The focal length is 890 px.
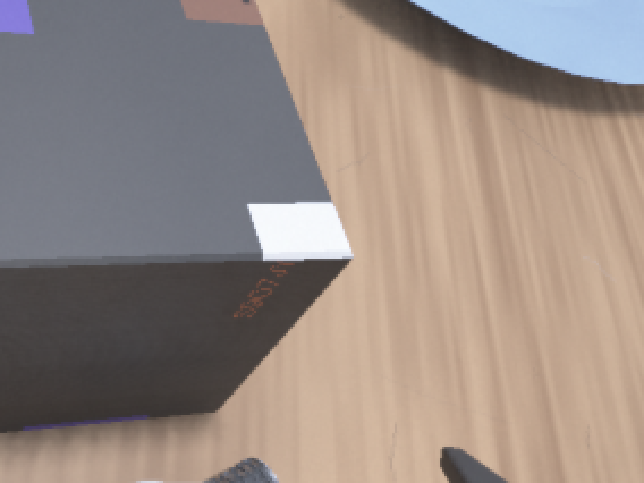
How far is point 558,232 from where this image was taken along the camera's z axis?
0.27 meters

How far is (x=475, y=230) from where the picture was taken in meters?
0.25

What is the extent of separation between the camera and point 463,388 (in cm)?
21.6

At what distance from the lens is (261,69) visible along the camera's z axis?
154mm
